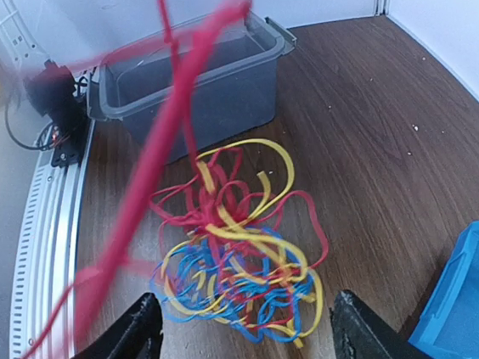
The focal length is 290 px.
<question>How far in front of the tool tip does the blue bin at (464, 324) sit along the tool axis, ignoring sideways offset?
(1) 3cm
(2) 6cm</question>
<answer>2</answer>
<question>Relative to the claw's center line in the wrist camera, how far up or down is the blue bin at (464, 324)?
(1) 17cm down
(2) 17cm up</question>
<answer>1</answer>
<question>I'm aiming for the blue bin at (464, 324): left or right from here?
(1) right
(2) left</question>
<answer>1</answer>
